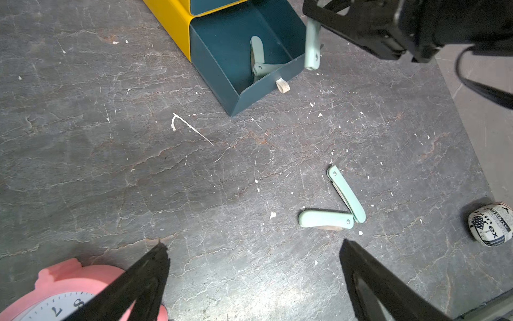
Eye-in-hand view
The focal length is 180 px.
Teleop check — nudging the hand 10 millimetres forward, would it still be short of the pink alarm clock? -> yes
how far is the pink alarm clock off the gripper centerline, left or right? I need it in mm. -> 154 millimetres to the left
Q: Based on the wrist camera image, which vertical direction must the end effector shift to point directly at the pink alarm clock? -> down
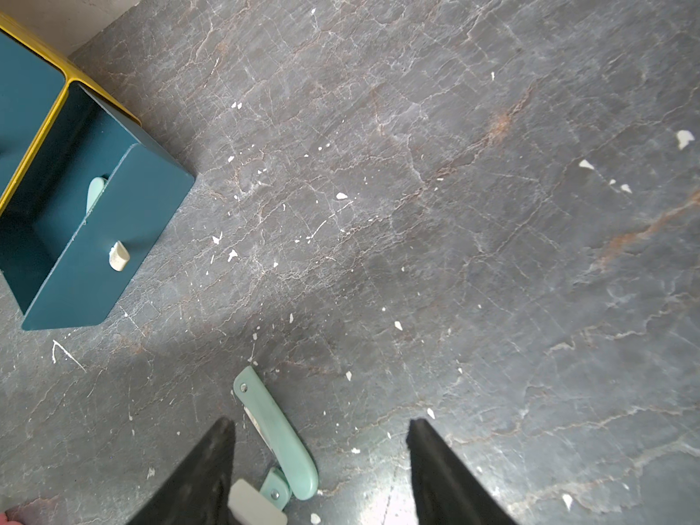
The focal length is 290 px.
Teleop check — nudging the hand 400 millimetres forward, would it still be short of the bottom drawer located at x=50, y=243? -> no
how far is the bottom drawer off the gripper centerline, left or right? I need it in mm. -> 328 millimetres to the left
